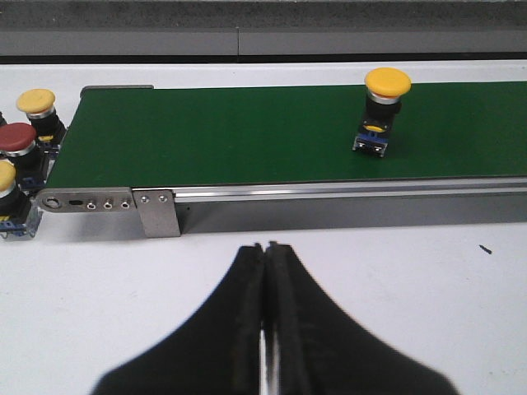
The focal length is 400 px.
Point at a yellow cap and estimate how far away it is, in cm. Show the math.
Location: (384, 81)
Edges: (366, 82), (410, 82)
Size in pixels = 410 - 366 = 44 px
Physical size ≈ 3.6 cm
Depth = focal length × physical size / size in pixels = 400 × 3.6 / 44 = 32.7 cm
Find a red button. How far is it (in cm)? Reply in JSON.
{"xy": [17, 136], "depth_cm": 38.3}
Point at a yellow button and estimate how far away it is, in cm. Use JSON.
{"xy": [8, 172], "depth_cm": 35.3}
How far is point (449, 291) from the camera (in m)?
0.366
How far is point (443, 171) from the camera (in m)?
0.371
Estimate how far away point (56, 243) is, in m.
0.390
